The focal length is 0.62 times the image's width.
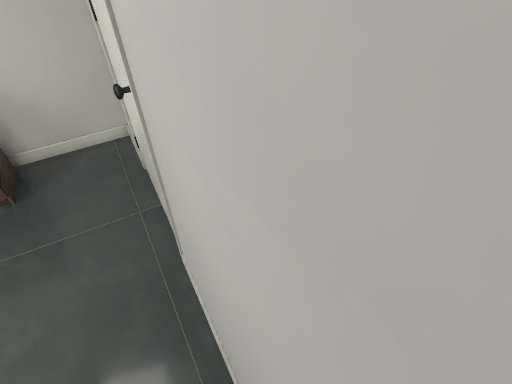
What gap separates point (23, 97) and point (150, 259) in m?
1.338

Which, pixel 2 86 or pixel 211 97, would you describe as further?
pixel 2 86

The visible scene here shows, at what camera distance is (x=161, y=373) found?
144.2cm

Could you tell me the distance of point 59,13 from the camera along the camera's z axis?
6.038 ft

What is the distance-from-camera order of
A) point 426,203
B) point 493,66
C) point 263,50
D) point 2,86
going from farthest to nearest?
1. point 2,86
2. point 263,50
3. point 426,203
4. point 493,66

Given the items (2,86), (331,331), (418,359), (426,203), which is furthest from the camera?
(2,86)

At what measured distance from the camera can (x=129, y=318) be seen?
1.602 meters

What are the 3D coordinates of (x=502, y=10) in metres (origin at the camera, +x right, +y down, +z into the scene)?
(0.064, -0.047, 0.084)

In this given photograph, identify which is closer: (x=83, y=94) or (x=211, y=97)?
(x=211, y=97)

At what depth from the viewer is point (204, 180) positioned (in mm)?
518

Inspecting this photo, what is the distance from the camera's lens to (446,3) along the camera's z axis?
95 mm

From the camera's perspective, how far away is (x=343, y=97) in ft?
0.493

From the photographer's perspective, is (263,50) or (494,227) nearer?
(494,227)

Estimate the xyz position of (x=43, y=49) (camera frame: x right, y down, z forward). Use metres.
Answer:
(-1.272, -0.853, 1.920)

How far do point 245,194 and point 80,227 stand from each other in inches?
76.70

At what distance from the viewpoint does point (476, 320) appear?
4.93 inches

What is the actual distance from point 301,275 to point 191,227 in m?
0.693

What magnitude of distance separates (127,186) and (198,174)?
1.822 m

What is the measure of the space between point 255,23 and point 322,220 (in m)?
0.132

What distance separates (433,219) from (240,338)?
0.761 meters

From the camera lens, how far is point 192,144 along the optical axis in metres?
0.506

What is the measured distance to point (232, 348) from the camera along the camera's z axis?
3.516 ft

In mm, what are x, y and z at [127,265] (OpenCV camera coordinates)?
(-720, 412, 1797)
